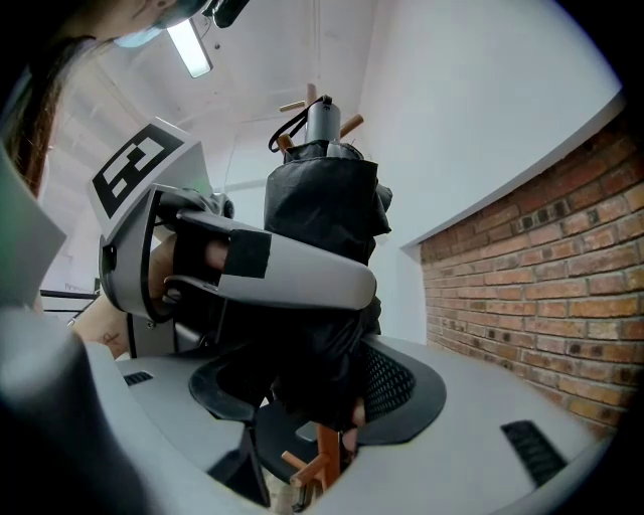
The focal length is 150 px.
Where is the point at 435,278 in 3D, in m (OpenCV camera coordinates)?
(0.667, 0.130, 0.774)

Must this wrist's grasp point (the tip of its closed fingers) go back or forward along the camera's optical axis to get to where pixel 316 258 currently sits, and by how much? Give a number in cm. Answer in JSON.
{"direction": "back", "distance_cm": 3.5}

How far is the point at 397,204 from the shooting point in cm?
90.9

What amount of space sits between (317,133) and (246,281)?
13.4 cm

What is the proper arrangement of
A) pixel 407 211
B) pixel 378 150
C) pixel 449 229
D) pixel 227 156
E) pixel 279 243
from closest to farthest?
1. pixel 279 243
2. pixel 449 229
3. pixel 407 211
4. pixel 378 150
5. pixel 227 156

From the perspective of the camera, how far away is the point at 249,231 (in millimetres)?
65

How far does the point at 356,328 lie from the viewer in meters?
0.087

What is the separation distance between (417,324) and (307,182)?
1.090 metres

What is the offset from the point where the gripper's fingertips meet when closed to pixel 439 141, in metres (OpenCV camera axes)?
(0.512, -0.550, 0.358)

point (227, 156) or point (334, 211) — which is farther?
point (227, 156)

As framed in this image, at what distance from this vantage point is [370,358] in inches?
3.15

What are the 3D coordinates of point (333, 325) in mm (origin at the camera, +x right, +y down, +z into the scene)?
(7, 41, 84)

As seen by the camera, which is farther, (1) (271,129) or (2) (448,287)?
(1) (271,129)

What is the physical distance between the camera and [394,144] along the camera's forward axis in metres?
0.811

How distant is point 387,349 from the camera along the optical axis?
73 mm

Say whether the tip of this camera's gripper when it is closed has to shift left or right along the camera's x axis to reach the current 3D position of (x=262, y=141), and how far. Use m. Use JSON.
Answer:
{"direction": "left", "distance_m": 0.592}

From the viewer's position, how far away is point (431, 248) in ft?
2.634

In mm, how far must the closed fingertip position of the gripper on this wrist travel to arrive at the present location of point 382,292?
924

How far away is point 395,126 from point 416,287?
1.061m

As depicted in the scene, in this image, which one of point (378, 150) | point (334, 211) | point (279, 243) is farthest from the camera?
point (378, 150)

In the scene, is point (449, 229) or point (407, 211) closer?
point (449, 229)

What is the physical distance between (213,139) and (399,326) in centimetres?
251.8

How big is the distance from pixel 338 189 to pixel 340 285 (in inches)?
2.26

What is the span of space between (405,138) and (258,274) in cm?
107.3

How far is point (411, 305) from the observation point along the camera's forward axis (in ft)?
2.860

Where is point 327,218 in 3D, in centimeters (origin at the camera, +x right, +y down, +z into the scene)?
(0.3, -2.3, 9.0)

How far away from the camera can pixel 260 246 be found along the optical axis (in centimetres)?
6.5
